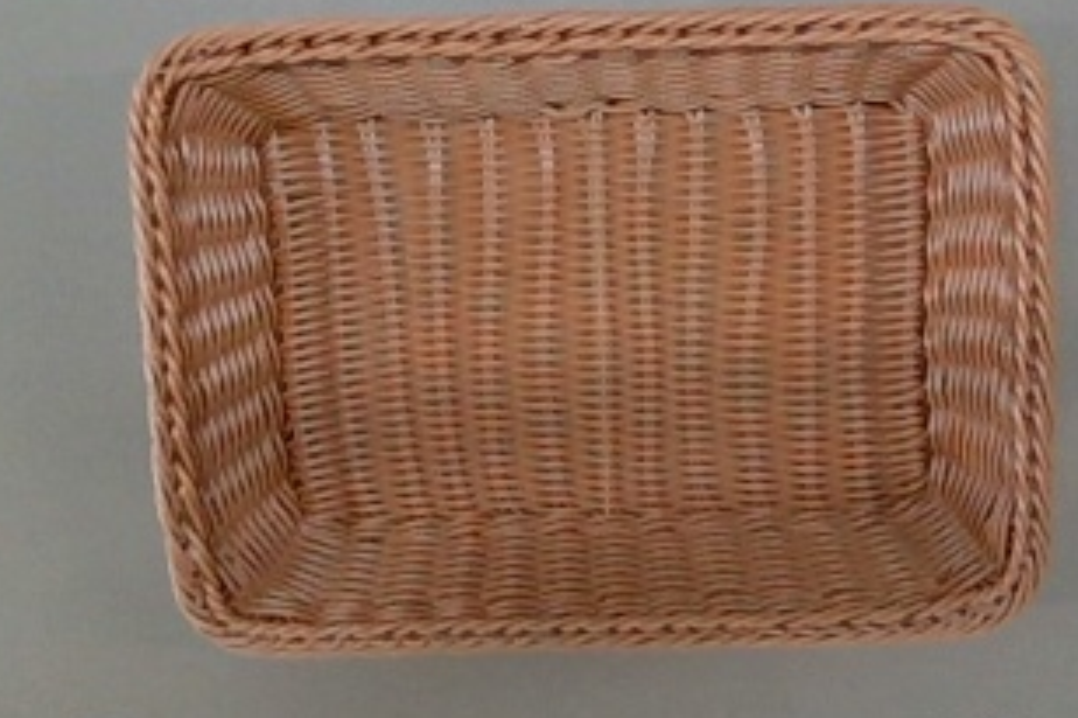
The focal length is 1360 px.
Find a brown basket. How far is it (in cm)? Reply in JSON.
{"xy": [568, 323], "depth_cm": 57.2}
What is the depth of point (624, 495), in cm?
58.3
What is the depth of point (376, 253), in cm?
56.8
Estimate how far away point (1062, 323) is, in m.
0.57
